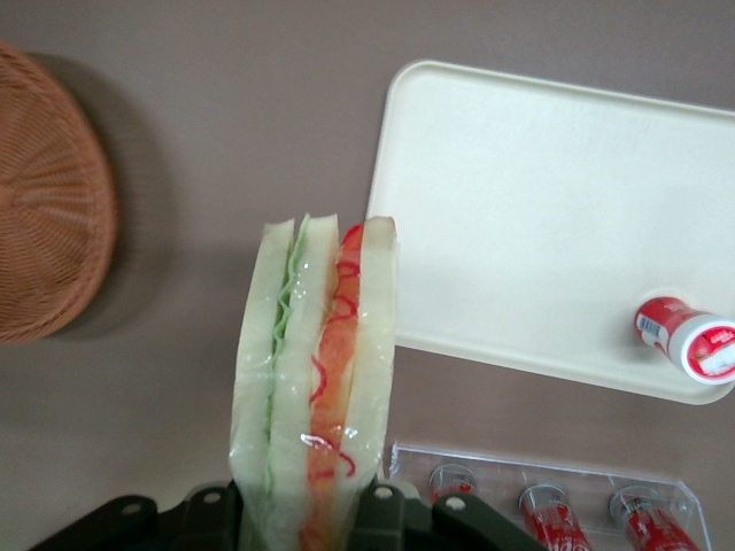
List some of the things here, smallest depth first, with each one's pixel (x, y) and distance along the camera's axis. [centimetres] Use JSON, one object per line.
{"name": "red soda can", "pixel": [701, 343], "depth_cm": 35.0}
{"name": "white tray", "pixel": [535, 218], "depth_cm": 41.9}
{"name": "red soda can", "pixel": [647, 526], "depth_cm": 43.6}
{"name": "red soda can", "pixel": [549, 517], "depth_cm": 44.6}
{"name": "brown wicker basket", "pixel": [59, 214], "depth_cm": 45.2}
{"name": "red soda can", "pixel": [445, 480], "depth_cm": 47.9}
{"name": "clear plastic container", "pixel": [501, 482], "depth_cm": 48.4}

